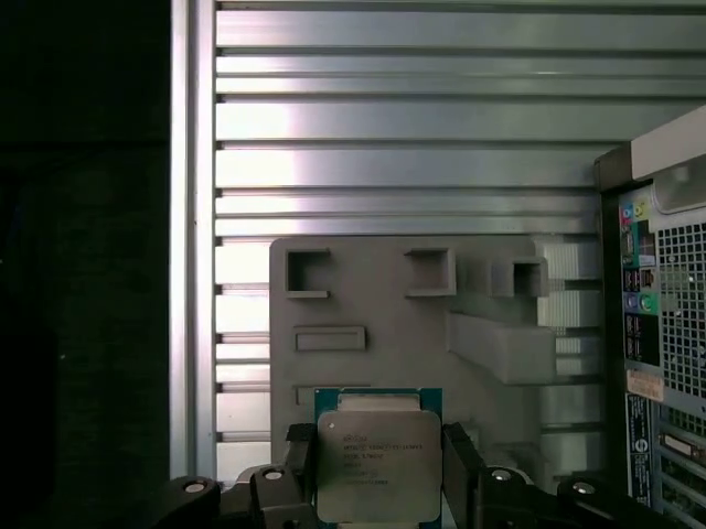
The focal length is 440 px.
How far do you reckon the surface at (571, 453) is from the cpu seen at (378, 459)? Report lengths in inches. Answer: They're about 11.4 in apart.
Calculate the distance from the surface at (519, 186) to the surface at (34, 96). Report lengths in inches. Answer: Around 53.4 in, point to point.
In this image, which is closer: the cpu seen at (378, 459) or the surface at (234, 130)? Answer: Closer: the cpu seen at (378, 459)
